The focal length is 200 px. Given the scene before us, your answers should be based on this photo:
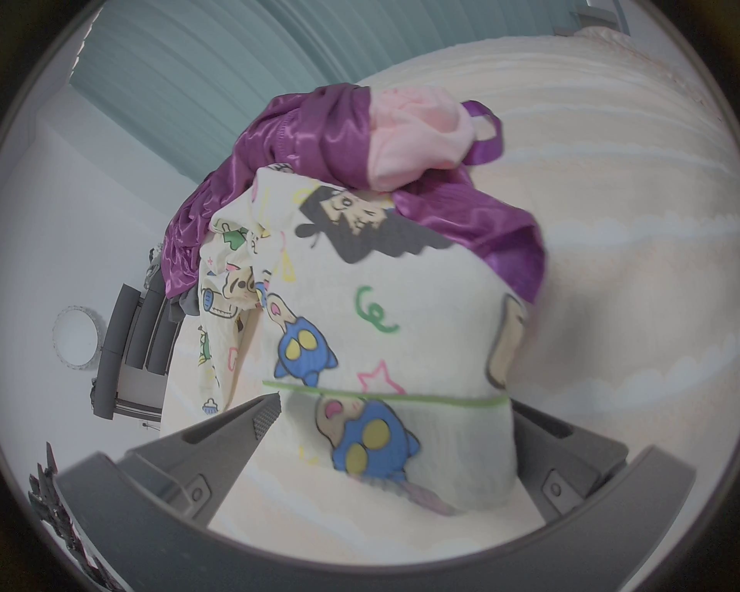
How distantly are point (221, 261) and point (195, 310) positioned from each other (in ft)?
0.296

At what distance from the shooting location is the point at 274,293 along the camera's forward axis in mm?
94

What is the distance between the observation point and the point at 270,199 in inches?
3.77

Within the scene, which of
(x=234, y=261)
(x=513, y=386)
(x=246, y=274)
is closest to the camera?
(x=513, y=386)

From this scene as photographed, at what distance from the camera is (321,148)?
0.101 m

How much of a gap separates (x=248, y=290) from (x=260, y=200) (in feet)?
0.226

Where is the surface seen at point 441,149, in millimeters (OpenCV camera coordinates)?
(37, -76, 86)

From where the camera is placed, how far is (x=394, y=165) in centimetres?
9.3

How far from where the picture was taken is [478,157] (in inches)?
4.03

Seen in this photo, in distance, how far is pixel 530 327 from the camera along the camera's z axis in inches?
2.45

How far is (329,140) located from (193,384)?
0.320 metres

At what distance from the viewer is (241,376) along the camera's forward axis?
141 mm

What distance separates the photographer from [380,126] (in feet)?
0.291

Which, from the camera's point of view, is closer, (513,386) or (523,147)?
(513,386)

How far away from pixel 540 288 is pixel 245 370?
0.197m

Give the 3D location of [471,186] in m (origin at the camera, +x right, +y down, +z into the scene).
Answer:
(0.056, -0.060, 0.094)

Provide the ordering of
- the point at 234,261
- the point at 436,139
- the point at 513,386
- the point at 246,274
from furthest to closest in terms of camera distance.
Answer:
1. the point at 234,261
2. the point at 246,274
3. the point at 436,139
4. the point at 513,386

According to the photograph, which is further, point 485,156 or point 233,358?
point 233,358

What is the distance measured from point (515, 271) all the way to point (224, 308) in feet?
0.634

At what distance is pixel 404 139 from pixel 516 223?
0.070 metres

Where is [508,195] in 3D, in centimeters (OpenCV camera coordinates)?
(7.6, -5.5, 8.8)

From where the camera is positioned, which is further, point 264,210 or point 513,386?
point 264,210

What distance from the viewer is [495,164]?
0.099m
